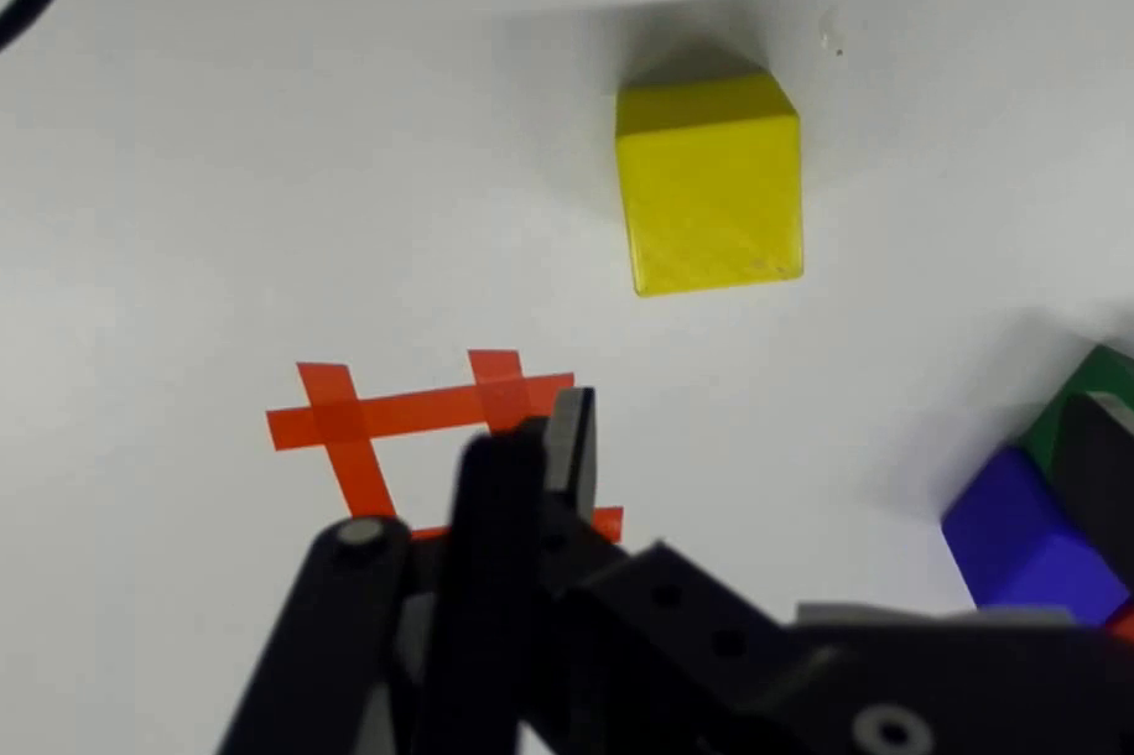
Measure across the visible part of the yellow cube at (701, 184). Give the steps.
Physical size: about 4.9 cm
Edges: (623, 194), (800, 173)
Size in the image = sqrt((800 - 623)^2 + (194 - 173)^2) = 178 px
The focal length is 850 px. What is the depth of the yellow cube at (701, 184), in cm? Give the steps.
Depth = focal length * physical size / size in the image = 850 * 4.9 / 178 = 23.4 cm
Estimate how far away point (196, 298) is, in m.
0.302
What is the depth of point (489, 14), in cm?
25.9
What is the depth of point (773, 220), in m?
0.239
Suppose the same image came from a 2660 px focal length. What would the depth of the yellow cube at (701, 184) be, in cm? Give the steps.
Depth = focal length * physical size / size in the image = 2660 * 4.9 / 178 = 73.2 cm
